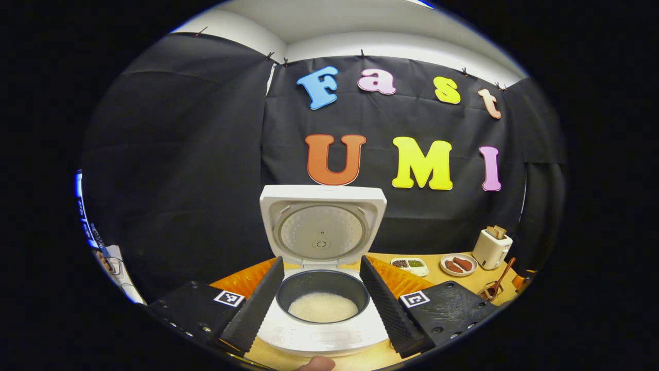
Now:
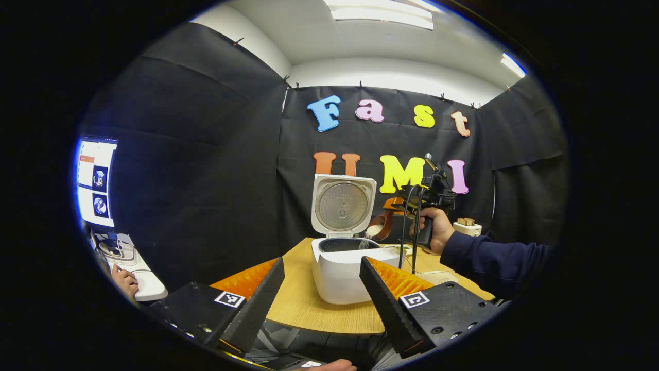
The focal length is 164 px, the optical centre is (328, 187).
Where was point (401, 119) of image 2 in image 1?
[419, 92]
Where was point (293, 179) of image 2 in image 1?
[281, 170]
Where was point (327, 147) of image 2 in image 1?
[323, 128]
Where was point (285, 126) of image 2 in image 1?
[271, 106]
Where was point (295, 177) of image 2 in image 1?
[283, 168]
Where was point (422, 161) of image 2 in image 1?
[448, 145]
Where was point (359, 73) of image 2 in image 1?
[362, 45]
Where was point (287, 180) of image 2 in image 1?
[274, 173]
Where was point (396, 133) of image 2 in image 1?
[413, 108]
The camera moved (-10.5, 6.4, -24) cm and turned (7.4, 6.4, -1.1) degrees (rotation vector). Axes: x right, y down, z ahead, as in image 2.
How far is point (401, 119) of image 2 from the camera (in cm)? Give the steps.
In image 1: (419, 92)
Lens distortion: too large to triangulate
Depth ≈ 102.9 cm
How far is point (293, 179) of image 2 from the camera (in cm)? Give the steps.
In image 1: (281, 170)
Lens distortion: small
With the camera's turn undone = (281, 170) rotated by (-7.4, -6.4, 1.1) degrees = (261, 190)
Parallax in x = 261 − 293 = -32 px
Pixels from centre = 261 − 328 = -67 px
Depth = (focal length × move right − pixels from centre × move ahead) / parallax = (164 × (-10.5) − (-67) × (-24)) / (-32) = (-1722 − 1608) / (-32) = -3330 / (-32) = 104.1 cm
